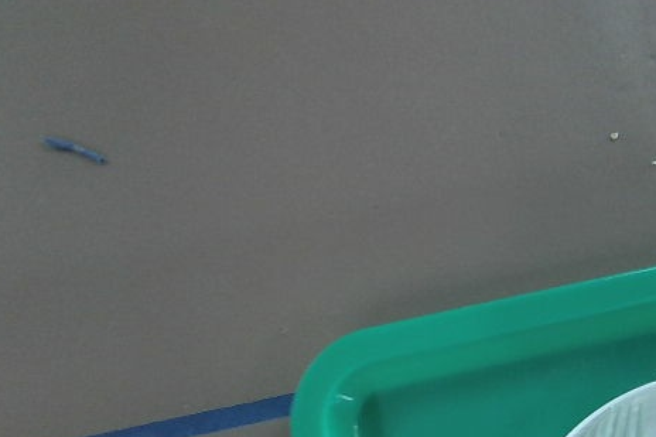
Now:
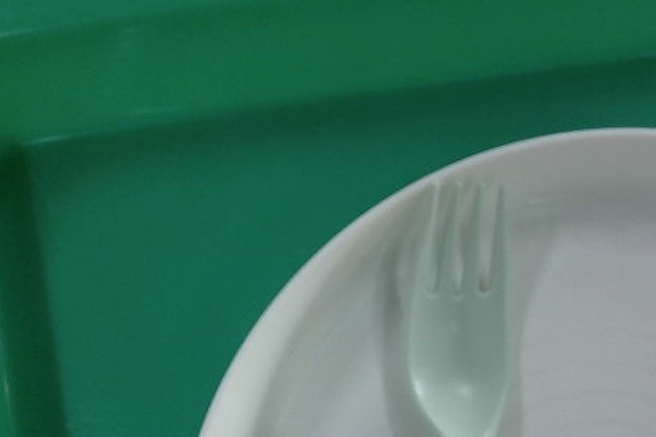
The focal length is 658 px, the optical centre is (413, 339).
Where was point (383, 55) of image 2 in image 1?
[581, 337]
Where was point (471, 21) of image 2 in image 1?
[625, 321]
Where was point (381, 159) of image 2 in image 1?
[577, 382]
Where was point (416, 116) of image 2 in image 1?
[592, 360]
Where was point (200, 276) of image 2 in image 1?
out of view
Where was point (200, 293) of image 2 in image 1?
out of view
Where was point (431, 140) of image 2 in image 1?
[601, 371]
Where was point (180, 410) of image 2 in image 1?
out of view
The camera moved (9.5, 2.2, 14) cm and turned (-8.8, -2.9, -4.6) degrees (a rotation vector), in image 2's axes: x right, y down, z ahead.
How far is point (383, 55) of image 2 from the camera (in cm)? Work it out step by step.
Same point in image 1: (581, 337)
Lens distortion: small
With the camera's turn undone = (581, 337) rotated by (8.8, 2.9, 4.6) degrees = (623, 250)
Disparity in x = 623 - 383 = 240 px
Pixels from centre = 623 - 413 = 210 px
Depth = (focal length * move right - pixels from centre * move ahead) / disparity = (658 * 9.5 - 210 * 14) / 240 = (6251 - 2940) / 240 = 3311 / 240 = 13.8 cm
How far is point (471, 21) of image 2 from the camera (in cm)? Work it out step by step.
Same point in image 1: (625, 321)
Lens distortion: small
With the camera's turn undone = (625, 321) rotated by (8.8, 2.9, 4.6) degrees = (671, 237)
Disparity in y = 237 - 21 = 216 px
Pixels from centre = 237 - 339 = -102 px
Depth = (focal length * move down - pixels from centre * move ahead) / disparity = (658 * 2.2 - (-102) * 14) / 216 = (1447.6 - (-1428)) / 216 = 2875.6 / 216 = 13.3 cm
